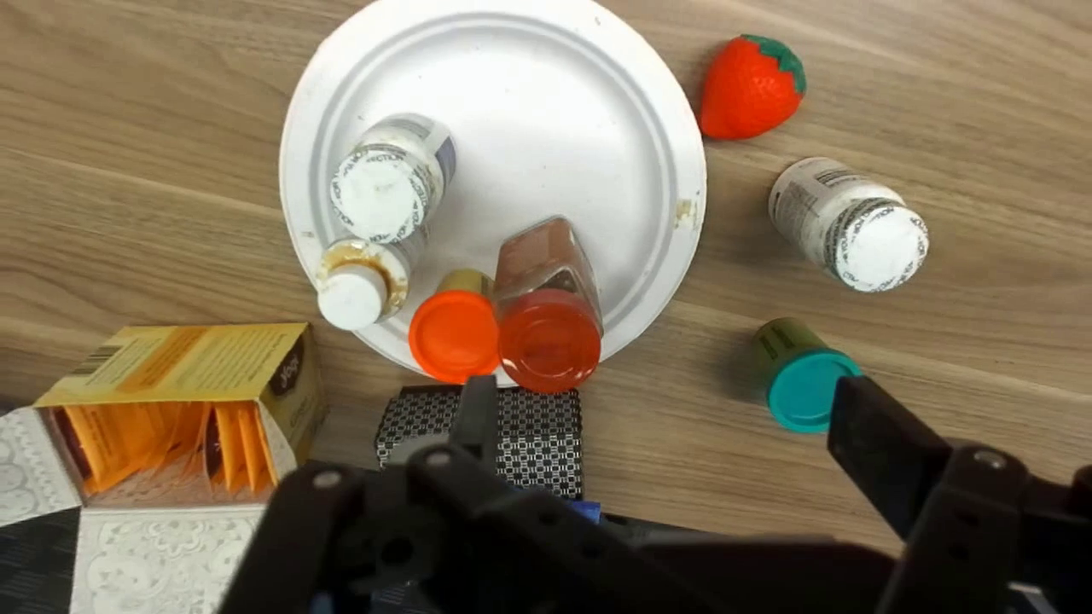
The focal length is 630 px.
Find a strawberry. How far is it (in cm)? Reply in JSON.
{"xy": [749, 92], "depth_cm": 28.2}
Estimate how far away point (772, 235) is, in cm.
35.6
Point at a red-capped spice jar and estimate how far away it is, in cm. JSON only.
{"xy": [549, 328], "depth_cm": 25.8}
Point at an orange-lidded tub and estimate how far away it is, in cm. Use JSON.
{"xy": [454, 337], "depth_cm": 31.9}
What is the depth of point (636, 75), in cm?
29.6
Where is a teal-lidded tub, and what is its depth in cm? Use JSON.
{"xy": [806, 387], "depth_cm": 33.8}
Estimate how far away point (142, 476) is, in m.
0.36
